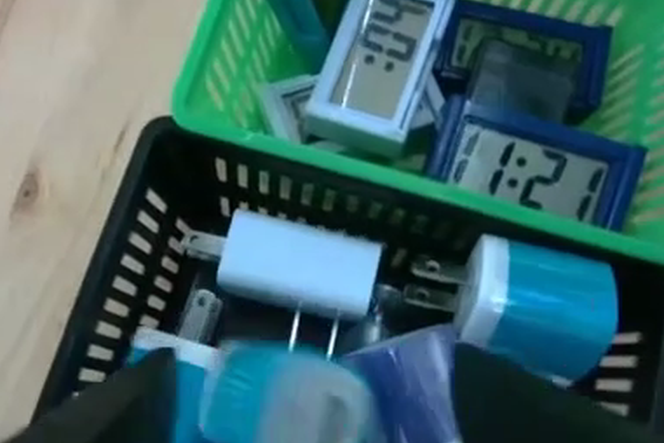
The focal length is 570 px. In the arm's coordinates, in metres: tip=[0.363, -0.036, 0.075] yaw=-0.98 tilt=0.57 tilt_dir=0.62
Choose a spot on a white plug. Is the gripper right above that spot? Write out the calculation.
White plug: at (298, 264)
Where the gripper would land: (307, 374)
Gap right in the image ≈ -0.001 m
Gap up in the image ≈ 0.033 m
Image right, in the arm's axes = (cos(yaw), sin(yaw)) = (cos(-0.98), sin(-0.98)) = (0.557, -0.830)
Image up, in the arm's axes = (-sin(yaw), cos(yaw)) = (0.830, 0.557)
Move = gap right * image right + gap up * image up = -0.001 * (0.557, -0.830) + 0.033 * (0.830, 0.557) = (0.027, 0.019) m
Target = tip + move = (0.363, -0.036) + (0.027, 0.019) = (0.390, -0.017) m
Distance to move = sqrt(0.027^2 + 0.019^2) = 0.033 m
Lined up (within 0.02 m)? 0.033 >= 0.02, so no
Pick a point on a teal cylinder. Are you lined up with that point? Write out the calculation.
Teal cylinder: at (539, 300)
Where the gripper would land: (307, 374)
Gap right in the image ≈ 0.059 m
Gap up in the image ≈ 0.017 m
Image right, in the arm's axes = (cos(yaw), sin(yaw)) = (cos(-0.98), sin(-0.98)) = (0.557, -0.830)
Image up, in the arm's axes = (-sin(yaw), cos(yaw)) = (0.830, 0.557)
Move = gap right * image right + gap up * image up = 0.059 * (0.557, -0.830) + 0.017 * (0.830, 0.557) = (0.047, -0.040) m
Target = tip + move = (0.363, -0.036) + (0.047, -0.040) = (0.410, -0.076) m
Distance to move = sqrt(0.047^2 + (-0.040)^2) = 0.062 m
Lined up (within 0.02 m)? 0.062 >= 0.02, so no
